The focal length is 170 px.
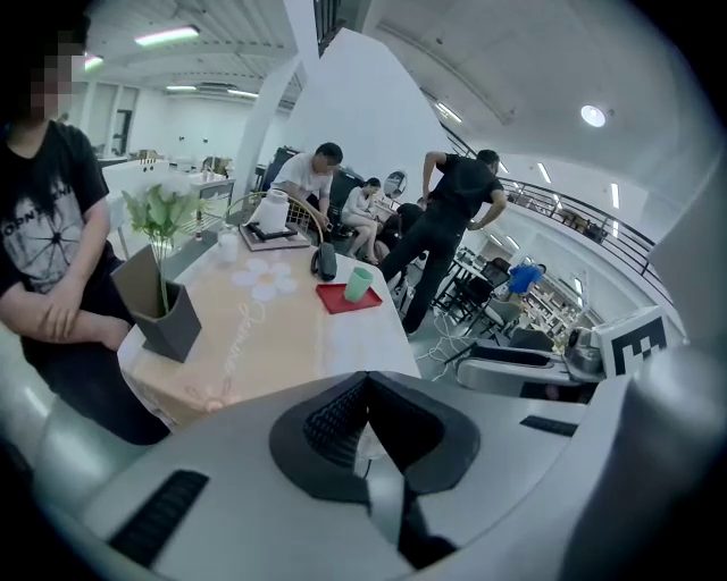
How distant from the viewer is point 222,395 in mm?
186

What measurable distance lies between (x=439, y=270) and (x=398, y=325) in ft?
3.047

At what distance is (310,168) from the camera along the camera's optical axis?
1.298 metres

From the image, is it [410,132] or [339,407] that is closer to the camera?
[339,407]

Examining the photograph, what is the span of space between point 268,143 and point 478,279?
13.130ft

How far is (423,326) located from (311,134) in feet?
10.796

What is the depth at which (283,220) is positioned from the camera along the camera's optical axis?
0.537m

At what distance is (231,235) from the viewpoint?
373 millimetres

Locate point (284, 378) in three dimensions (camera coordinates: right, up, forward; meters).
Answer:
(-0.136, -0.151, 0.256)

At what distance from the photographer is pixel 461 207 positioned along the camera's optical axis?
1.044 m

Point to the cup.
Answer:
(358, 284)

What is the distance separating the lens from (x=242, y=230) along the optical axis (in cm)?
49.6

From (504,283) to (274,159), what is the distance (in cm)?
393.6

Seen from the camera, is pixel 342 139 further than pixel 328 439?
Yes

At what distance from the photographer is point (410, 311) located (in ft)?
4.794

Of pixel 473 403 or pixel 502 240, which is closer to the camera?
pixel 473 403

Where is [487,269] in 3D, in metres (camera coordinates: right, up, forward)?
(2.098, 0.339, 2.558)

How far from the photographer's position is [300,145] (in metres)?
2.191
